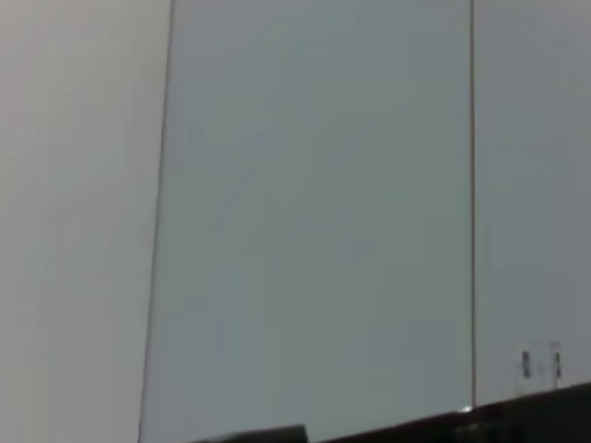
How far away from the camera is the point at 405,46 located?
63.3 cm

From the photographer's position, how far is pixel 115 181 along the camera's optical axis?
2.738 feet

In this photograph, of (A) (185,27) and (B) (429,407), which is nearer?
(B) (429,407)

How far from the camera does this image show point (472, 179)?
56.8 cm

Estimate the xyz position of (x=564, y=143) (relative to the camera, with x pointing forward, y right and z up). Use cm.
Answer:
(51.9, 15.5, 4.5)

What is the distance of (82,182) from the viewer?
81.5 centimetres

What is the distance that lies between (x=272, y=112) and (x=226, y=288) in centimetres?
15.1

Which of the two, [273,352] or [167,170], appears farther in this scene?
[167,170]

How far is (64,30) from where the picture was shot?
2.686 ft

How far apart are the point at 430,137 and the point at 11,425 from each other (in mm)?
426

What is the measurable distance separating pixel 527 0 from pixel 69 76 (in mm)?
431

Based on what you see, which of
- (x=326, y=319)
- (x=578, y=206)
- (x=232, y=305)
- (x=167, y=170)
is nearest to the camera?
(x=578, y=206)

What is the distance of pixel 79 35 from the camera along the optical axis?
826 millimetres

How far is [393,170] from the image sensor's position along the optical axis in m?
0.624

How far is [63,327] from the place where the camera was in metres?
0.793

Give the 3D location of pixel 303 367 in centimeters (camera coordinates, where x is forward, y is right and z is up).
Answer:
(66.6, 0.6, -10.8)

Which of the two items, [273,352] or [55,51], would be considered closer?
[273,352]

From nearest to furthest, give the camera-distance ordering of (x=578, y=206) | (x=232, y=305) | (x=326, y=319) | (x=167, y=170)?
(x=578, y=206) < (x=326, y=319) < (x=232, y=305) < (x=167, y=170)

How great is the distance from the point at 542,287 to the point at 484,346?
0.176ft

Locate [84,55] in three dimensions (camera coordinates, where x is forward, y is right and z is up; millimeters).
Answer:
(828, -190, 149)

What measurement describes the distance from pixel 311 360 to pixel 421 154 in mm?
173

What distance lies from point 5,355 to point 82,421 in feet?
0.300

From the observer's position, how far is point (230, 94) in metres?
0.790
